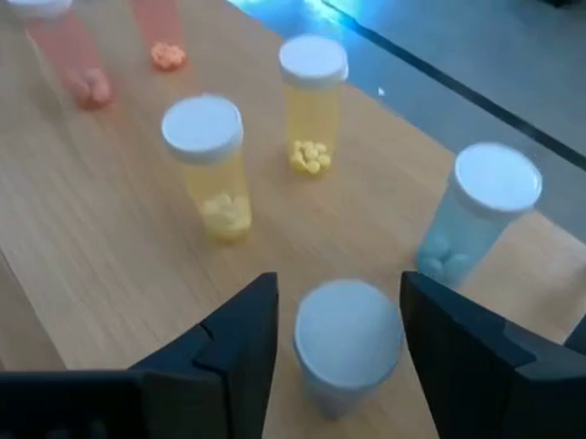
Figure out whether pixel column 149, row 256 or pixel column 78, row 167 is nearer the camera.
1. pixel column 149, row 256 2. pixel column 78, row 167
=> 1
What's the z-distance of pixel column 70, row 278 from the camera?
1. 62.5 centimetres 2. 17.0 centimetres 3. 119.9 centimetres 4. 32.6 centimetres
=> 2
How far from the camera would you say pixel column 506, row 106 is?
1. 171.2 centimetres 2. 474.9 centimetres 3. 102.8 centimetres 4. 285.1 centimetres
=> 1
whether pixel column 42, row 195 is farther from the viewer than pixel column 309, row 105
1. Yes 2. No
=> 1
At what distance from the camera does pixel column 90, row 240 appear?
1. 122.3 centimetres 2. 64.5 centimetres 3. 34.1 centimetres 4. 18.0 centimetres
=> 4
